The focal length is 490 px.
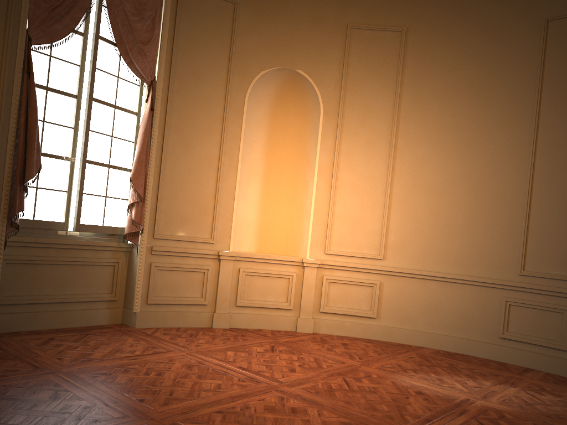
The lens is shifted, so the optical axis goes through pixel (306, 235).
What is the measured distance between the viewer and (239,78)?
5.71 meters

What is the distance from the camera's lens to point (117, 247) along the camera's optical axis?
529cm

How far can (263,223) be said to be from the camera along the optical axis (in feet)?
20.7

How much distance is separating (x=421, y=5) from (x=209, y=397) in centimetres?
509

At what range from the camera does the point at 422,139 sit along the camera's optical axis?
19.2 ft

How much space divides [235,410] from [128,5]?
4.16m

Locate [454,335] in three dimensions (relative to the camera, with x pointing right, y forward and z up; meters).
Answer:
(1.71, 5.65, -1.16)

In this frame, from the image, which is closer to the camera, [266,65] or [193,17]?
[193,17]

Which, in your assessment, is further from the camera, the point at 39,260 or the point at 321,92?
the point at 321,92

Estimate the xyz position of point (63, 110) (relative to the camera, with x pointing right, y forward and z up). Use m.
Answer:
(-2.36, 4.77, 1.21)

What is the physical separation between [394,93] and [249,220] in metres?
2.37

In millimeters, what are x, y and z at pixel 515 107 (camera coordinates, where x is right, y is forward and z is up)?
(2327, 5465, 1426)

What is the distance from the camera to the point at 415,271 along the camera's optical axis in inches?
228

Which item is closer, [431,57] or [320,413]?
[320,413]

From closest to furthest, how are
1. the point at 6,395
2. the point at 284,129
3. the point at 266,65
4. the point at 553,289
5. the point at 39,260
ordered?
the point at 6,395 < the point at 39,260 < the point at 553,289 < the point at 266,65 < the point at 284,129

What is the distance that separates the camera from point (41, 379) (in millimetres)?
3342

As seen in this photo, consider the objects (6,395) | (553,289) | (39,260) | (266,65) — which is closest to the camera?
(6,395)

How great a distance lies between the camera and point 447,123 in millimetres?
5782

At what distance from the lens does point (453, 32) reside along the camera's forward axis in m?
5.80

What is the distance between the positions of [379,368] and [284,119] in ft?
11.1

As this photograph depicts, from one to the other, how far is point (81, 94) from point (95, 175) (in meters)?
0.80

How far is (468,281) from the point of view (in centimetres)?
559

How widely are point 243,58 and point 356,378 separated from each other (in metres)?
3.81
